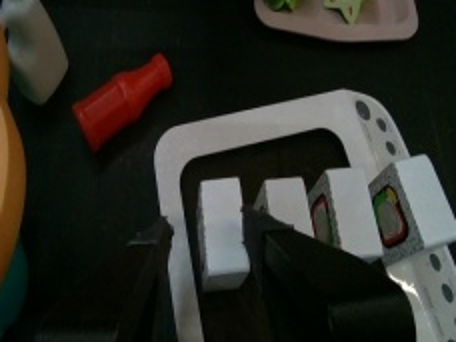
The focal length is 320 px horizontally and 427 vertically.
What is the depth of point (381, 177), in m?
0.17
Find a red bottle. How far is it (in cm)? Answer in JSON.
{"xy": [125, 101], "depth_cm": 22.2}
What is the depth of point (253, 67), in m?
0.27
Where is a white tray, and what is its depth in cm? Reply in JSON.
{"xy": [355, 137], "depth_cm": 20.8}
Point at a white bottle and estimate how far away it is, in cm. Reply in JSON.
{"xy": [29, 41], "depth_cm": 21.4}
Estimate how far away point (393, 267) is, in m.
0.18
